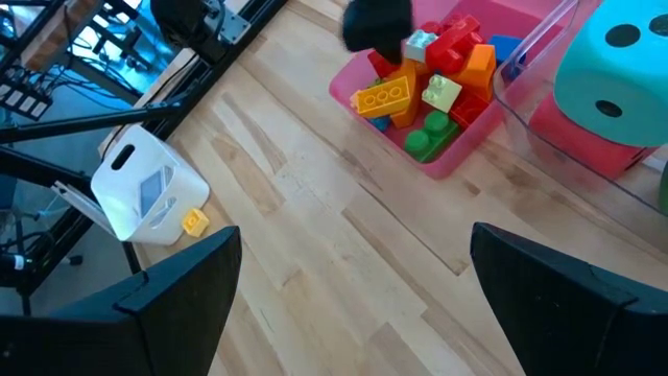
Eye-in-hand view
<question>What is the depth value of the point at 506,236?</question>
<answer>Around 9.7 cm.</answer>
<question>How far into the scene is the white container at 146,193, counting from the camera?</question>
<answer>Around 58.8 cm.</answer>
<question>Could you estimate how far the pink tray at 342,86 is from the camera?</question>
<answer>Around 45.0 cm.</answer>
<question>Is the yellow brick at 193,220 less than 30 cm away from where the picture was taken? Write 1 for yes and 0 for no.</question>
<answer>0</answer>
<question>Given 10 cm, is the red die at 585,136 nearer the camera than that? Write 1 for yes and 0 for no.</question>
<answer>0</answer>
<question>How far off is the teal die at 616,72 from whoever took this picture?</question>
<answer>Around 20.6 cm.</answer>
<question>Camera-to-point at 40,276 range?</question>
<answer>Around 69.7 cm.</answer>
